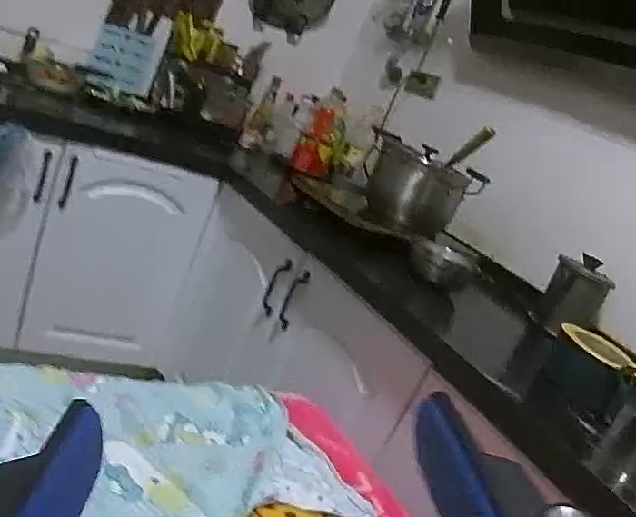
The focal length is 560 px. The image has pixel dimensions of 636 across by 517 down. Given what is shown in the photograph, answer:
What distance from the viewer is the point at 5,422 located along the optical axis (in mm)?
408

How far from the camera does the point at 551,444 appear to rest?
581 millimetres

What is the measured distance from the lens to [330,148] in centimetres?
168.0

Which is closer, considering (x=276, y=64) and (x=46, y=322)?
(x=46, y=322)

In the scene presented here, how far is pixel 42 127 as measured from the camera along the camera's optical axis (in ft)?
3.737

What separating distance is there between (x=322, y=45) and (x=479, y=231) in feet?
3.177

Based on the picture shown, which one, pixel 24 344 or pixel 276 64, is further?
pixel 276 64

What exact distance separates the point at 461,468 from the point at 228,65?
182.6cm

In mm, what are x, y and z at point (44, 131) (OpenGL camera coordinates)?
(-614, 296, -1145)

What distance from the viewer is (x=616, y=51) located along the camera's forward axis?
1.076m

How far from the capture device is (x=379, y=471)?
81.1 centimetres

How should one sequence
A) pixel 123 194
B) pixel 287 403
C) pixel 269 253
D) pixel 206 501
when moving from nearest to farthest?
pixel 206 501
pixel 287 403
pixel 269 253
pixel 123 194

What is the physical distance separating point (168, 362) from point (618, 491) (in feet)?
4.082

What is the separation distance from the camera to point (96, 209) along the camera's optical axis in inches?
50.34

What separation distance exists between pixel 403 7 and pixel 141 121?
99.6 cm

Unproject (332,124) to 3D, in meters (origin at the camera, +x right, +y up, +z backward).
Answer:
(0.050, 0.406, -1.675)

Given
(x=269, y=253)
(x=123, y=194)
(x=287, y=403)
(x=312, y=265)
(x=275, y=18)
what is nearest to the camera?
(x=287, y=403)

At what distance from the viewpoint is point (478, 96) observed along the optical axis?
1.535m

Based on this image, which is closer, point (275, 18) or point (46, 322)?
point (46, 322)

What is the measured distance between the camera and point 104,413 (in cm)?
56.1

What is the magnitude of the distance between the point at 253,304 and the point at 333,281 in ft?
0.890

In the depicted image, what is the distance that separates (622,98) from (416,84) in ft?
2.411

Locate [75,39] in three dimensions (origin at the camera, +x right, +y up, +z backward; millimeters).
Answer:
(-744, 700, -1550)
